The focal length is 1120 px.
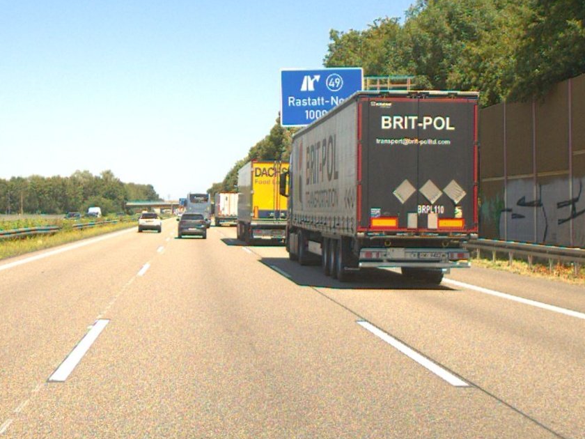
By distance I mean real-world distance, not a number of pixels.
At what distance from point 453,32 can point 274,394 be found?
58076 mm

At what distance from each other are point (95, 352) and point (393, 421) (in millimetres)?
4799

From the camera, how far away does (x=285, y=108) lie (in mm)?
57599

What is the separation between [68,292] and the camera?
71.3ft

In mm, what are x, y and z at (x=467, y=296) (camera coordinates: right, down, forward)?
(3340, 1403, 21804)

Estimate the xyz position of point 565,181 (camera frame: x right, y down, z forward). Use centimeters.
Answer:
(948, -125, 3980)

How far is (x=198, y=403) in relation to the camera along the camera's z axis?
9.22 m

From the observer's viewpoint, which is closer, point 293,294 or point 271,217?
point 293,294

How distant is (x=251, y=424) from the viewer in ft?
27.4

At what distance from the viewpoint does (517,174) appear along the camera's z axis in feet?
149

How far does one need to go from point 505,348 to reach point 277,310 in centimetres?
562

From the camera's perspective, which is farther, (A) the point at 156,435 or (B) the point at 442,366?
(B) the point at 442,366

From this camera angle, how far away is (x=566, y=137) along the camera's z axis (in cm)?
3961

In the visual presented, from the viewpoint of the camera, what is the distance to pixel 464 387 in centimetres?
1040

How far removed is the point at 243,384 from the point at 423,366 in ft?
7.94

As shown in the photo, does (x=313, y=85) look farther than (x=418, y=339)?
Yes

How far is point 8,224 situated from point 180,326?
36337mm

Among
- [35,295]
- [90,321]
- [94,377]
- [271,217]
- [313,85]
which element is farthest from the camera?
[313,85]

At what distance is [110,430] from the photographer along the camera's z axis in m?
7.94

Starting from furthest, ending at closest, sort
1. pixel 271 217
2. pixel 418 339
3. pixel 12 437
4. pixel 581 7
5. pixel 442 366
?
pixel 271 217 > pixel 581 7 > pixel 418 339 > pixel 442 366 > pixel 12 437

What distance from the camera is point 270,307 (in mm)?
18705

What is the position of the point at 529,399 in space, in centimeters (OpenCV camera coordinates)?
(200, 145, 971)

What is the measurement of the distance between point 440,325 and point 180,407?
7544 millimetres
